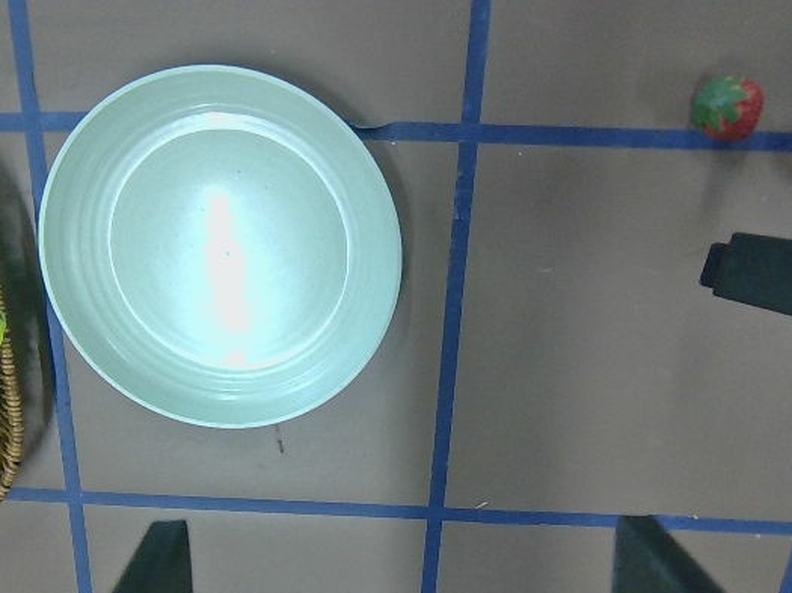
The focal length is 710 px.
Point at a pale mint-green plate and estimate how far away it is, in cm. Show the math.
Position in the image: (222, 242)
Edges: (39, 246), (400, 246)
Size in pixels = 400 − 39 = 361 px
Real size ≈ 19.4 cm
Distance = focal length × real size / size in pixels = 710 × 19.4 / 361 = 38.2 cm
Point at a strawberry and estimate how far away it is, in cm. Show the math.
Position in the image: (727, 104)
Edges: (694, 99), (759, 116)
Size in pixels = √((759 − 694)² + (116 − 99)²) = 67 px
Real size ≈ 3.1 cm
Distance = focal length × real size / size in pixels = 710 × 3.1 / 67 = 32.9 cm
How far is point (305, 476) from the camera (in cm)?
45.4
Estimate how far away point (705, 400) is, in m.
0.425
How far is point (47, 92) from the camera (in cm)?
37.8
